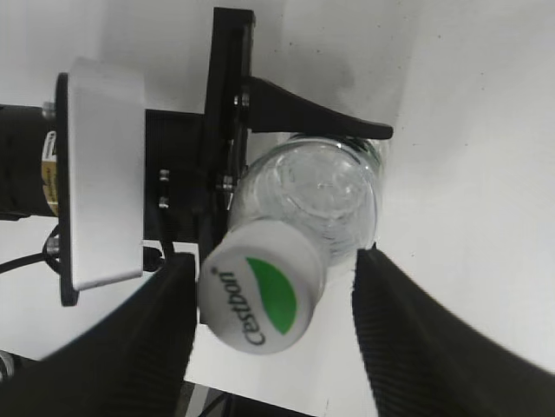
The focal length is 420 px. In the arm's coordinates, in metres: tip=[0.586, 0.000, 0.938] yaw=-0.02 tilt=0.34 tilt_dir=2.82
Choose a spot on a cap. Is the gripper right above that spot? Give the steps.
Cap: at (261, 298)
Spot straight below the gripper: (275, 281)
Offset right in the image ≈ 0.002 m
Offset up in the image ≈ 0.005 m (measured in the arm's xy plane; from this camera angle, the point appears below the landing spot)
Image right, in the arm's axes = (cos(yaw), sin(yaw)) = (cos(-0.02), sin(-0.02)) = (1.000, -0.020)
Image up, in the arm's axes = (-sin(yaw), cos(yaw)) = (0.020, 1.000)
Move = offset right · image right + offset up · image up = 0.002 · (1.000, -0.020) + 0.005 · (0.020, 1.000) = (0.002, 0.005) m
Target = tip + move = (0.586, 0.000) + (0.002, 0.005) = (0.588, 0.005) m
Distance to move = √(0.002² + 0.005²) = 0.005 m
Lined up (within 0.02 m)? 0.005 < 0.02, so yes
